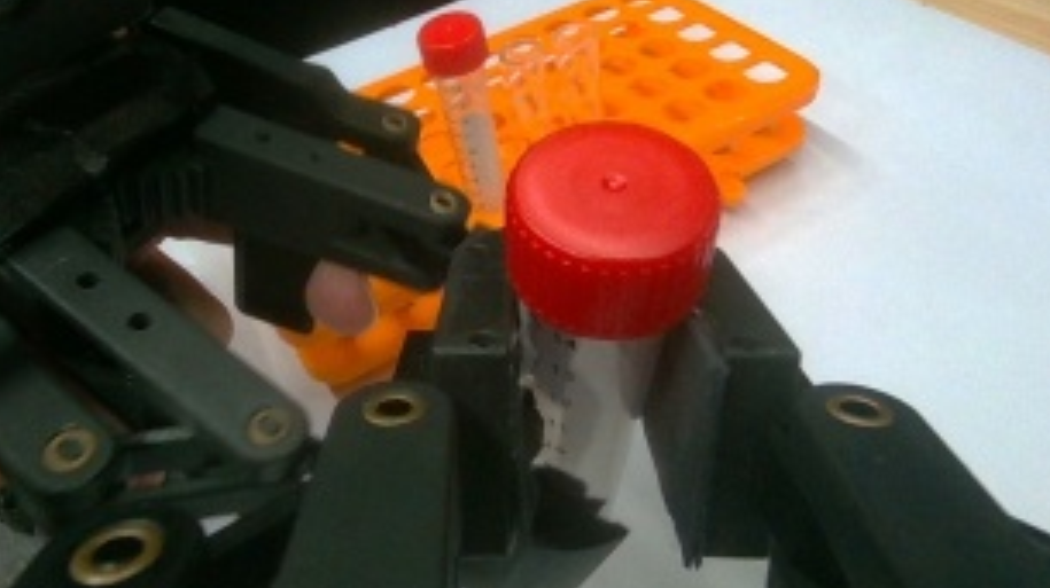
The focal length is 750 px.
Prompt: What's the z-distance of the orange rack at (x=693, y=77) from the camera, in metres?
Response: Estimated at 0.33 m.

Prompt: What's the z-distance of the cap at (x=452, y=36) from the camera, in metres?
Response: Estimated at 0.22 m.

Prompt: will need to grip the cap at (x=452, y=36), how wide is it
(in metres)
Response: roughly 0.02 m

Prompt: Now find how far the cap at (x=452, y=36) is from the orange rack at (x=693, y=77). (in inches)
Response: Estimated: 6 in.

